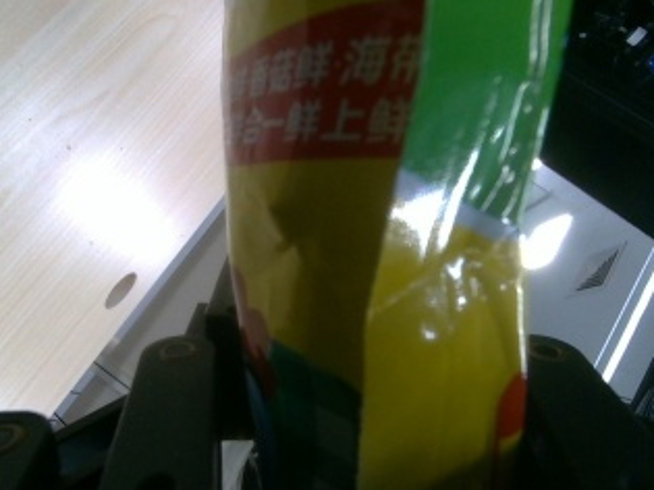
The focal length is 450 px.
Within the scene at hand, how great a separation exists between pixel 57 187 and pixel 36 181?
0.071 ft

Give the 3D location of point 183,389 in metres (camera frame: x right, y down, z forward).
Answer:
(-0.021, 0.022, 0.066)

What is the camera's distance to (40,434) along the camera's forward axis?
58 mm

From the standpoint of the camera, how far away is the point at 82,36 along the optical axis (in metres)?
0.241

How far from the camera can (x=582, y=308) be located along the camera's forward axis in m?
2.957

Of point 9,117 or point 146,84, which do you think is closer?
point 9,117

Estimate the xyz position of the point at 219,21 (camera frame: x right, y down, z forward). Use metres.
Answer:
(-0.087, -0.180, 0.358)

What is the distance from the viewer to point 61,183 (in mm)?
298

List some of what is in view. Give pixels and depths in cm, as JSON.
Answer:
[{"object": "bag", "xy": [376, 248], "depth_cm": 5.2}]

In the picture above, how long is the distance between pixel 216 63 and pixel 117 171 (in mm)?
132

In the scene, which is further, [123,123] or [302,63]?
[123,123]

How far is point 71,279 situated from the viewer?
1.271 feet

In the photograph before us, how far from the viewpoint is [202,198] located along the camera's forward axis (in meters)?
0.567

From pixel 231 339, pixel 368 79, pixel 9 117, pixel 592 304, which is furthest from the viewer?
pixel 592 304

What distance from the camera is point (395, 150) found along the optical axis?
5.1cm

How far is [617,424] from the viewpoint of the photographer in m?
0.063

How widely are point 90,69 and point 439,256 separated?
0.280 metres

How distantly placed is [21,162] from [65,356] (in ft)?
0.967
